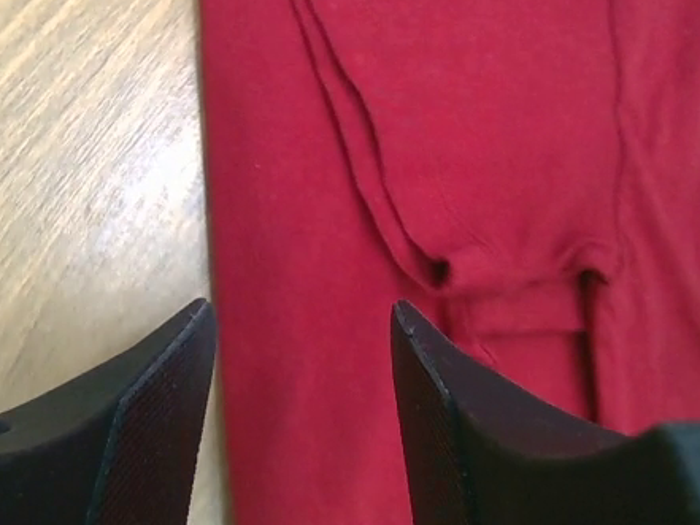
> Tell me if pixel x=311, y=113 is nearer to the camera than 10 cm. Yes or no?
No.
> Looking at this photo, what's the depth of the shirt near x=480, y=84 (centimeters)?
25.1 cm.
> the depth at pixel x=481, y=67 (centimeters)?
25.3 cm.
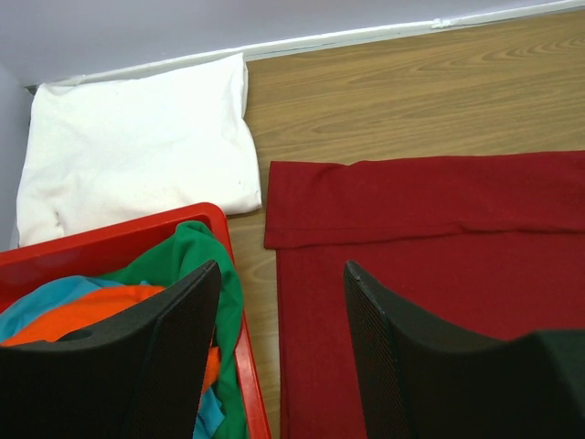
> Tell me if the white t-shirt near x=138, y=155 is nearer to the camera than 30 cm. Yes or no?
No.
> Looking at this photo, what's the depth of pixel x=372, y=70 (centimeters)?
48.7 cm.
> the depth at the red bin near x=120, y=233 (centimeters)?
31.6 cm.
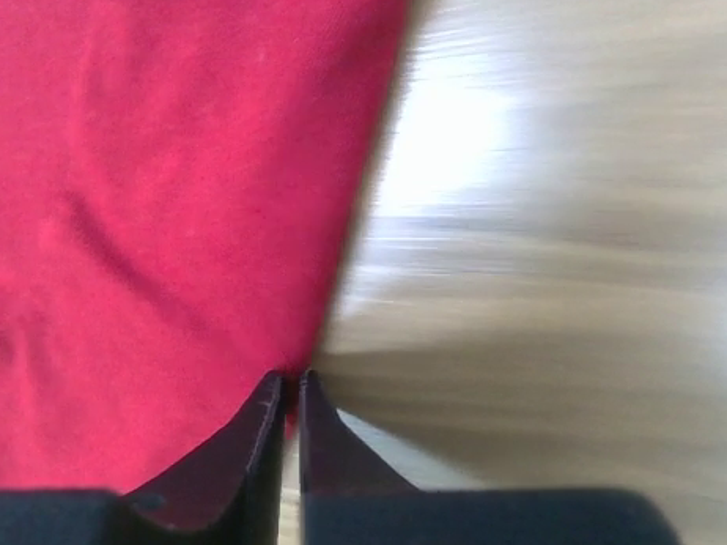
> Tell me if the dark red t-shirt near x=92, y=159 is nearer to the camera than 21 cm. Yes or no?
Yes.
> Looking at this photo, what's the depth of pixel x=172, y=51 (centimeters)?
14.3 cm.
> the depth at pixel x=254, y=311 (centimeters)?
14.9 cm.
